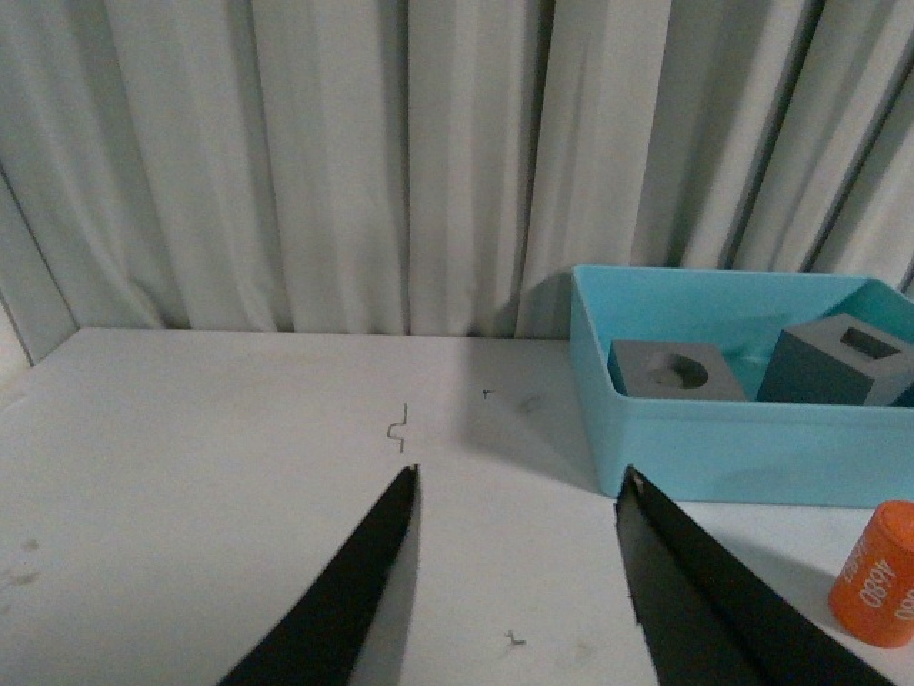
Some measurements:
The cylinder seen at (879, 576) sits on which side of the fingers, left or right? Right.
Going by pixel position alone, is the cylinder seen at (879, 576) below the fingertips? Yes.
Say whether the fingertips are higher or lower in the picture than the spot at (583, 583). Higher.
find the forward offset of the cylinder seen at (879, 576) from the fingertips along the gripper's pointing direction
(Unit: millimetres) 144 millimetres.
